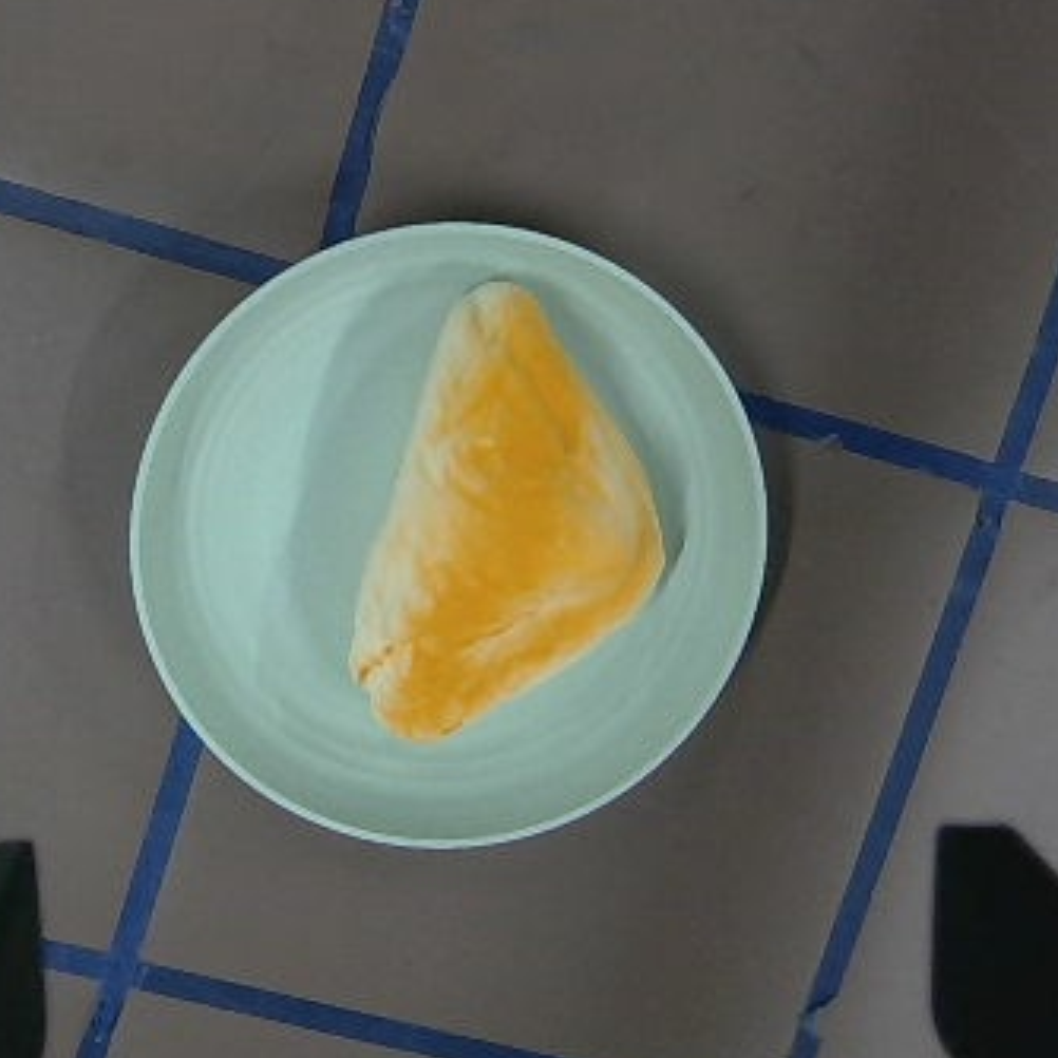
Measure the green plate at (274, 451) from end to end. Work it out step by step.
Real span ≈ 20.2 cm
Opposite edges: (131, 533), (764, 533)
Span in pixels = 764 − 131 = 633 px
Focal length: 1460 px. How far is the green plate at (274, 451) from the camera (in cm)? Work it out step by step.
Depth = focal length × real span ÷ span in pixels = 1460 × 20.2 ÷ 633 = 46.6 cm
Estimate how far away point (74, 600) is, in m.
0.473
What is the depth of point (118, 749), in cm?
48.0
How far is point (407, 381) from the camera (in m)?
0.467
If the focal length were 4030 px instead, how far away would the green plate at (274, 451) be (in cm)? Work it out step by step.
Depth = focal length × real span ÷ span in pixels = 4030 × 20.2 ÷ 633 = 128.6 cm
